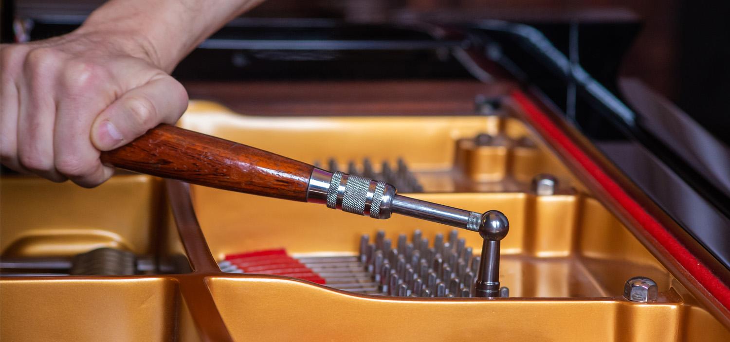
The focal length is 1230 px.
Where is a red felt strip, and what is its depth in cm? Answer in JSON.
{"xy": [274, 264], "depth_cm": 89.1}
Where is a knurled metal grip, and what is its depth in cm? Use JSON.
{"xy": [355, 194], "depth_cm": 74.5}
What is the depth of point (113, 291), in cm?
73.0
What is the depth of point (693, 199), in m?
0.84
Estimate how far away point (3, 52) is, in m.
0.79
